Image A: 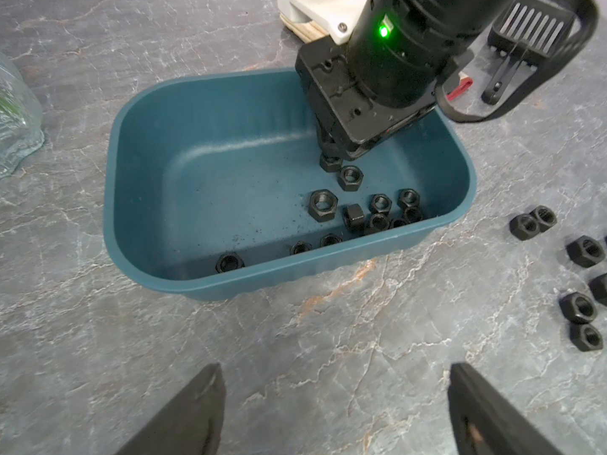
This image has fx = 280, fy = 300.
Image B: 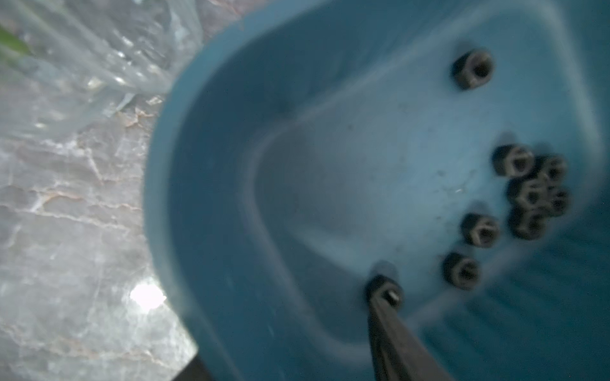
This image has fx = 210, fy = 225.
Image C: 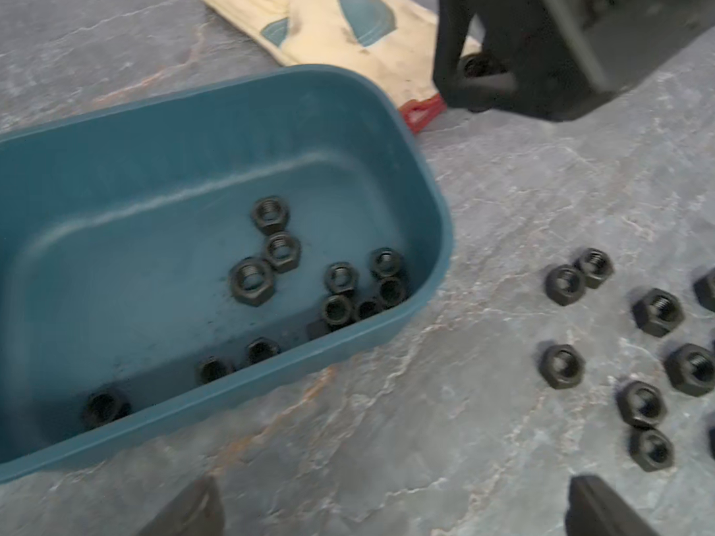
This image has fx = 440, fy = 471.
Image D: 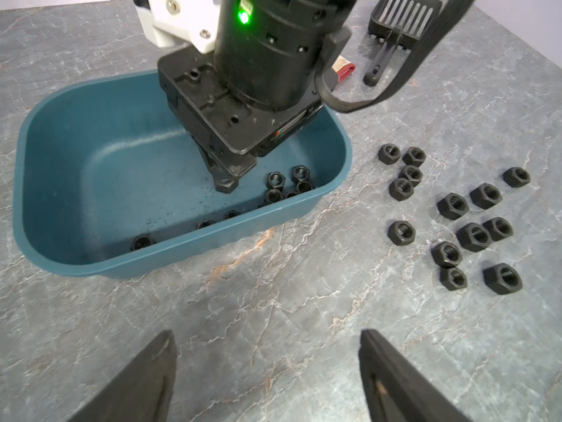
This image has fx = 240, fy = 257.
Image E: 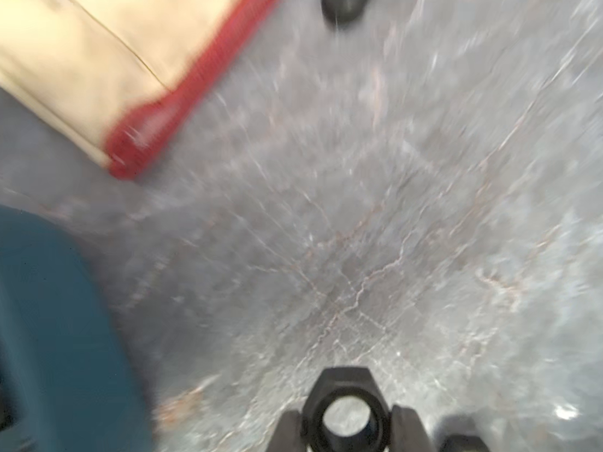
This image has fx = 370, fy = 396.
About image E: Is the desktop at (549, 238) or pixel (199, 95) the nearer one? Pretty sure it's the desktop at (549, 238).
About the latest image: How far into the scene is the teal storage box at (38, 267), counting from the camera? I'd estimate 5.6 inches.
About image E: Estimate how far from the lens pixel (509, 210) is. Close to 6.4 inches.
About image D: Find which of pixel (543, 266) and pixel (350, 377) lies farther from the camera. That would be pixel (543, 266).
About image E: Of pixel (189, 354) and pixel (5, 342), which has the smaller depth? That's pixel (5, 342).
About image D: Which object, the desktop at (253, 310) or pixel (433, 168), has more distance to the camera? Pixel (433, 168).
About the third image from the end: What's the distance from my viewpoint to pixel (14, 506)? Roughly 8.9 inches from the viewpoint.
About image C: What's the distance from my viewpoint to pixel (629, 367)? 9.9 inches, roughly.
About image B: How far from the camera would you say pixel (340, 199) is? 4.9 inches or so.
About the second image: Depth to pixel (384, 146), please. 5.0 inches or so.
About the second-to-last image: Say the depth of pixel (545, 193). It's about 12.1 inches away.
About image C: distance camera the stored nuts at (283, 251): It's roughly 11.0 inches from the lens.
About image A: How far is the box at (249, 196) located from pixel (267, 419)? Estimated: 6.2 inches.
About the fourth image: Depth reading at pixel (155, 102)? It's roughly 8.9 inches from the lens.
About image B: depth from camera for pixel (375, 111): It's roughly 4.9 inches from the lens.
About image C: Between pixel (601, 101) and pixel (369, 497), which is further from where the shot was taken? Pixel (369, 497) is farther.
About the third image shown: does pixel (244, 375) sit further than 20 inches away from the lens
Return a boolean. False
